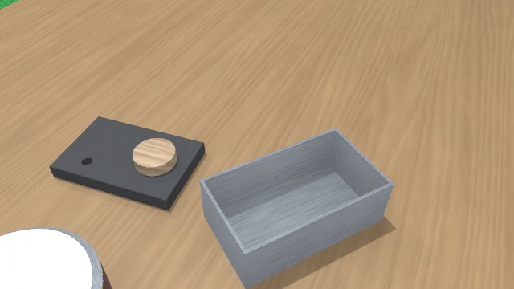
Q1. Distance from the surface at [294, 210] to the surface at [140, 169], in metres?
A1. 0.109

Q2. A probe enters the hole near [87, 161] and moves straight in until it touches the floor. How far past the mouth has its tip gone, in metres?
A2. 0.005

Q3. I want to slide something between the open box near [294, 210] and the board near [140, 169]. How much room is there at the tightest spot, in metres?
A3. 0.025

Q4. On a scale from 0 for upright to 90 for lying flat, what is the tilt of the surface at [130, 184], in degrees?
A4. 89

